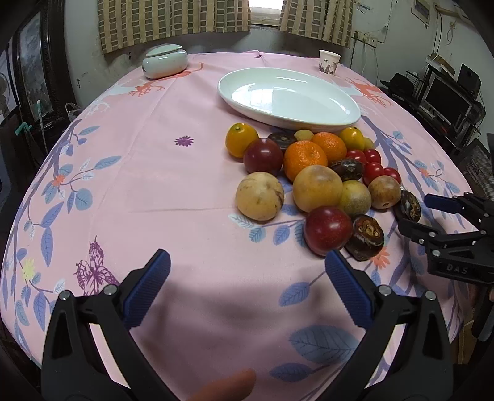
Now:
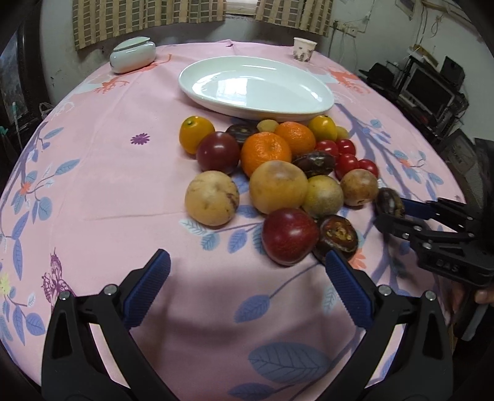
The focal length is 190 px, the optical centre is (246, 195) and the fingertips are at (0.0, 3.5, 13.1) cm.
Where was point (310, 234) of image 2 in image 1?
[347, 227]
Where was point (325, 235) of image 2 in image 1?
[357, 231]
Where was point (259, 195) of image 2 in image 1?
[302, 194]
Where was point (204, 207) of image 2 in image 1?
[256, 202]
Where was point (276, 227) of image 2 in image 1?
[318, 221]
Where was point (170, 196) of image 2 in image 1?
[218, 193]
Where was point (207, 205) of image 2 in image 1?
[259, 200]
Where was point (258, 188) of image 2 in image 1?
[302, 188]
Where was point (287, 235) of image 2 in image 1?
[328, 227]
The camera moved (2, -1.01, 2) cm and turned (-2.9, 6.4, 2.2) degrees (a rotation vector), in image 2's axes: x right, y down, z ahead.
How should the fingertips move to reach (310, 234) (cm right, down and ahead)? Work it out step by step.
Match in image 1: (347, 227)
Lens distortion: significant, but it mostly cancels in the depth
With the camera's turn undone = (347, 227) rotated by (2.9, -6.4, -2.2) degrees = (322, 213)
Shift in y = 213 - 234 = -21 px
Pixels from centre = 213 - 195 = 18 px
Depth = (focal length * move down - pixels from centre * move ahead) / shift = (190 * (-1.01) - 18 * 2) / (-21) = (-191.9 - 36) / (-21) = -227.9 / (-21) = 10.9 cm
Right of the camera ~ 3.9 cm
Down from the camera ~ 2.4 cm
From the fingertips = (right, down, depth) - fingertips = (3.9, 2.4, 10.9) - (0.0, 3.5, 13.1) = (3.9, -1.1, -2.2) cm
Between the fingers? maybe
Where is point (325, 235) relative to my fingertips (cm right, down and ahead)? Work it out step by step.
Match in image 1: (357, 231)
Lens distortion: too large to triangulate
Depth by eye ~ 12.9 cm
Right of the camera ~ 5.8 cm
Down from the camera ~ 2.9 cm
From the fingertips = (right, down, depth) - fingertips = (5.8, 2.9, 12.9) - (0.0, 3.5, 13.1) = (5.8, -0.6, -0.2) cm
Between the fingers? no
